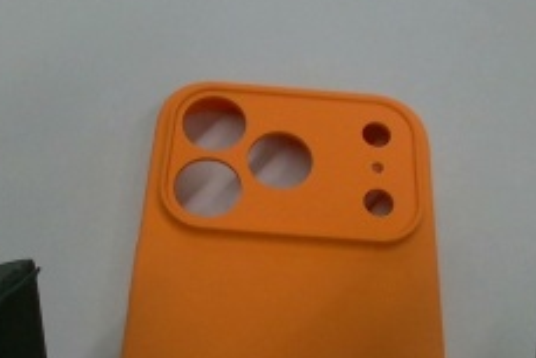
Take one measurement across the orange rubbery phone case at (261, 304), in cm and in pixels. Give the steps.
Actual size ~ 7.4 cm
Endpoints: (129, 304), (438, 304)
Apparent size = 438 - 129 = 309 px
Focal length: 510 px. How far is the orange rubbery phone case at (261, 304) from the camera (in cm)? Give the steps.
Depth = focal length * actual size / apparent size = 510 * 7.4 / 309 = 12.2 cm
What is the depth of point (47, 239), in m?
0.137
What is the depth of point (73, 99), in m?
0.153
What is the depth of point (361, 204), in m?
0.130
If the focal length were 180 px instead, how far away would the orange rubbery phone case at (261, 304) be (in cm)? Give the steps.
Depth = focal length * actual size / apparent size = 180 * 7.4 / 309 = 4.3 cm
